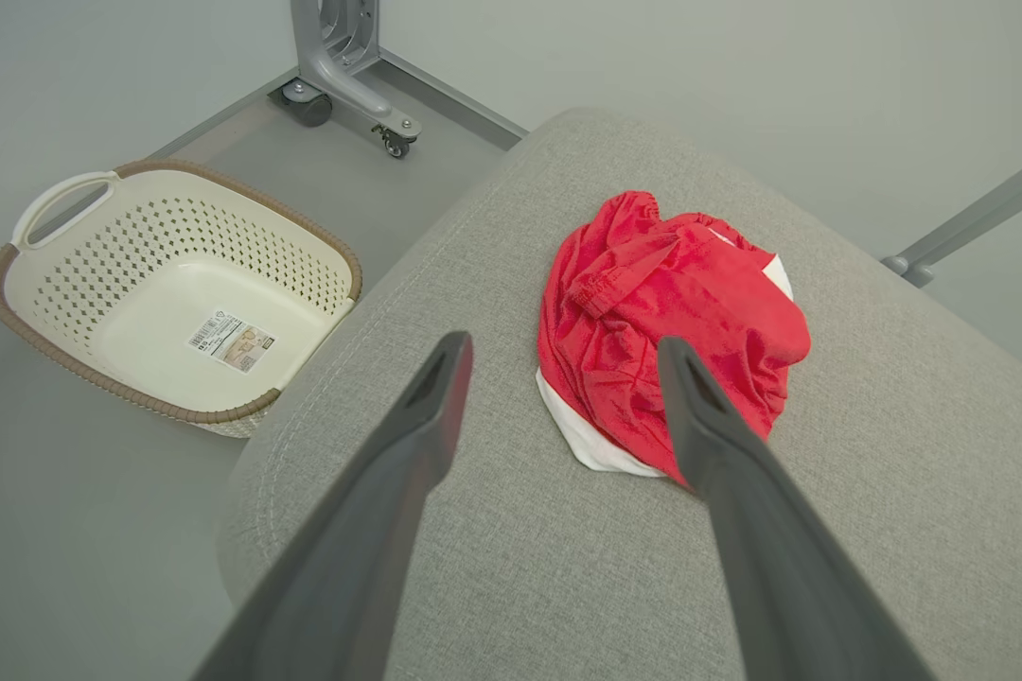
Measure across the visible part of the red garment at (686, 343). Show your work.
Real size ≈ 17.4 cm
Opposite edges: (557, 256), (781, 408)
Apparent size = √((781 - 557)² + (408 - 256)²) = 271 px
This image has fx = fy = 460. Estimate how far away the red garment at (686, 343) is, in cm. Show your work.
Distance from the camera = focal length × real size / apparent size = 460 × 17.4 / 271 = 29.5 cm
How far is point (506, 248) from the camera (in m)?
0.33
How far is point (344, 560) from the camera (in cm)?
6.0
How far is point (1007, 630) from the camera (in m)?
0.28
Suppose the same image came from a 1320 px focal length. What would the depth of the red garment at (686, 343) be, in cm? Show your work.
Distance from the camera = focal length × real size / apparent size = 1320 × 17.4 / 271 = 84.8 cm
